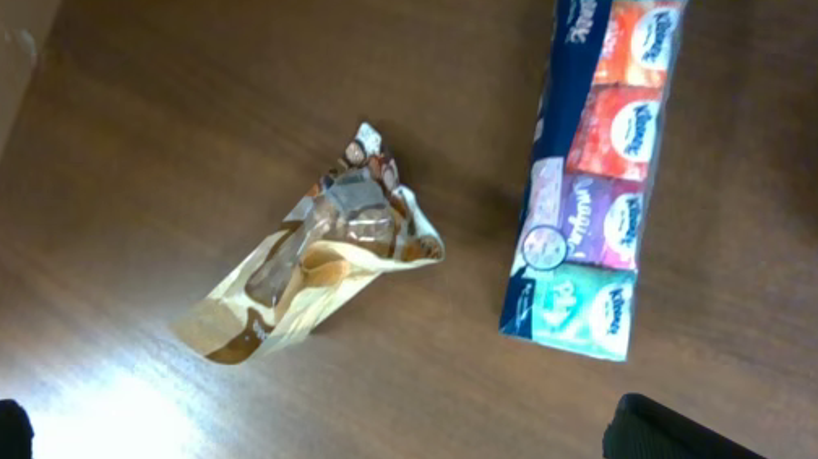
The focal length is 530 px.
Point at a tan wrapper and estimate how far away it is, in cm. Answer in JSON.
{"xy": [354, 234], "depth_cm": 36.6}
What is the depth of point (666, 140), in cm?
35.1
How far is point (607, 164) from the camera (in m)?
0.310
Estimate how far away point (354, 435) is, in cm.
40.9
